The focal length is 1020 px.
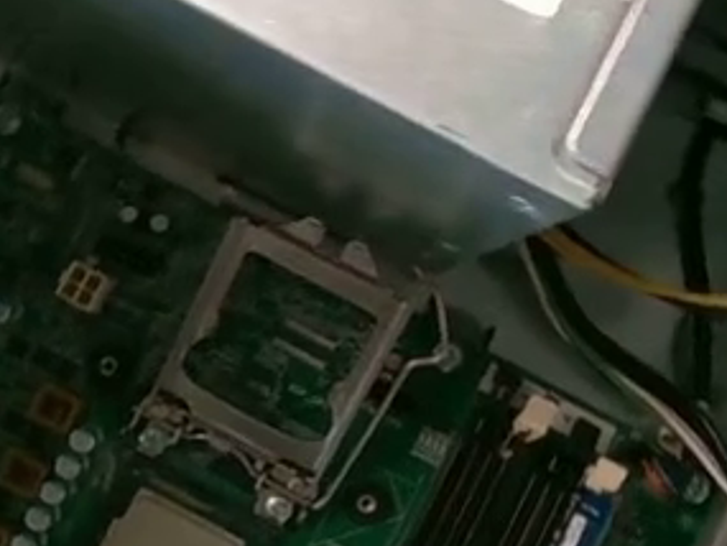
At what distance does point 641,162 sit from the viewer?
28.6 cm

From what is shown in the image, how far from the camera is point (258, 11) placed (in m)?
0.13

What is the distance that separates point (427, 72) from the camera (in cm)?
12.7

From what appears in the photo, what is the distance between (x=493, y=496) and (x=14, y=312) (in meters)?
0.13

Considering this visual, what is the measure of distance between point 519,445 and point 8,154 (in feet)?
0.50

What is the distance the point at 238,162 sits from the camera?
23.8 centimetres

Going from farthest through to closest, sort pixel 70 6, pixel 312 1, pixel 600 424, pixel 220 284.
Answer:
1. pixel 600 424
2. pixel 220 284
3. pixel 70 6
4. pixel 312 1

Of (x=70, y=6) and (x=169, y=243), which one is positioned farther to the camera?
(x=169, y=243)

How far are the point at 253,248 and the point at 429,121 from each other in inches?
4.71

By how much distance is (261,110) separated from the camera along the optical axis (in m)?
0.17

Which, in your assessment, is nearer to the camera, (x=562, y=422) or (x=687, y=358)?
(x=562, y=422)

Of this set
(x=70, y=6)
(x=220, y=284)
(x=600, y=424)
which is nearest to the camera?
(x=70, y=6)

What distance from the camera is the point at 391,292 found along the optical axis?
0.804 feet

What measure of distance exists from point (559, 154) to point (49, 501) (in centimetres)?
17.2

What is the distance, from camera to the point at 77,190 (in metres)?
0.26

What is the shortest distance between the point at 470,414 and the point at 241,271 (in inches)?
2.75

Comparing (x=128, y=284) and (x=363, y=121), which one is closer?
(x=363, y=121)

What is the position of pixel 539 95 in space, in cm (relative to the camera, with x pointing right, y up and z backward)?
(2.2, 2.2, -12.8)

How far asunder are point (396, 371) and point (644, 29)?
0.14m

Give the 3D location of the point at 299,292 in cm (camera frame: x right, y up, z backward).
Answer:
(-1.7, -0.5, -26.5)

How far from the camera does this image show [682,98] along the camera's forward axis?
0.29m

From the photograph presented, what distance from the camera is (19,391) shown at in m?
0.26

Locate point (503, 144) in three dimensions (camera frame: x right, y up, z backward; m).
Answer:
(0.017, 0.016, -0.127)
